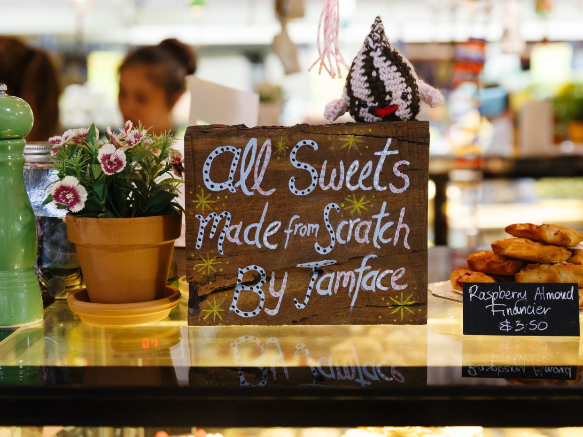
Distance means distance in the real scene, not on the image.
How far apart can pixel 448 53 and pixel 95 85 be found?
312 cm

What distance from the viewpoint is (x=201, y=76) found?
5789mm

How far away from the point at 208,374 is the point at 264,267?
214mm

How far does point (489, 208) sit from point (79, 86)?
3.69 metres

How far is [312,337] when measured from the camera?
3.00ft

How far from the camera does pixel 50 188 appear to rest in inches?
41.5

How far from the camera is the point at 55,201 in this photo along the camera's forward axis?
92 cm

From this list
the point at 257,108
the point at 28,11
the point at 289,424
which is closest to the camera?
the point at 289,424

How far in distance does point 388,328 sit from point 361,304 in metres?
0.06

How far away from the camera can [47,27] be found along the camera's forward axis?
5.72 metres

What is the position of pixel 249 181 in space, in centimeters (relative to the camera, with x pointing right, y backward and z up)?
(-6, -94, 6)

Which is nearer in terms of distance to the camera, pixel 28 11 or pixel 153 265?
pixel 153 265

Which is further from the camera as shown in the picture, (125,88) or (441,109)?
(441,109)

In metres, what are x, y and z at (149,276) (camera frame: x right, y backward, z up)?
(-0.22, -0.97, -0.09)

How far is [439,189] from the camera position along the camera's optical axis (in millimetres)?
4080

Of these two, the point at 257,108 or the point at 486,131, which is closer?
the point at 257,108

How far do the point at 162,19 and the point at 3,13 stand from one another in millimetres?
1460

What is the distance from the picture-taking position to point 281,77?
5.78 metres

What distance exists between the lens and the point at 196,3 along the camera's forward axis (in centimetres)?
480

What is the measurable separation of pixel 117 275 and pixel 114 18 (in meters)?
5.26

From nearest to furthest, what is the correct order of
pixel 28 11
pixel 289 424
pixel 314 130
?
pixel 289 424
pixel 314 130
pixel 28 11

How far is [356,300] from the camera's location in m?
0.95

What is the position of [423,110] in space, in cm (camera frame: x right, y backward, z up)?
(109, -507, 90)
